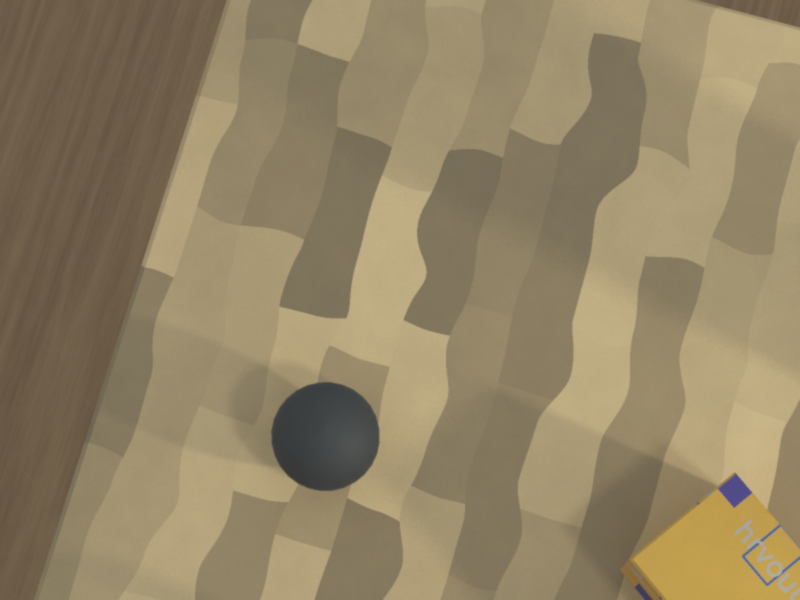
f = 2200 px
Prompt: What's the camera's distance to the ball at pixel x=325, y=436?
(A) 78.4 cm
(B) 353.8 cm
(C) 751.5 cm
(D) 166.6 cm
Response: A

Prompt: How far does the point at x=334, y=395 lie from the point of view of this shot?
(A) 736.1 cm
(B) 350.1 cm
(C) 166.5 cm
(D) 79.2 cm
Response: D

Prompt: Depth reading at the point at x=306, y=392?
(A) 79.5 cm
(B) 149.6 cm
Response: A

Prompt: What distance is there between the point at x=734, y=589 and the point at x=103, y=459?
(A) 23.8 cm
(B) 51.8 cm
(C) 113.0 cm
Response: A

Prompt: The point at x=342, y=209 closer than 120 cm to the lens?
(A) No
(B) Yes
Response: B

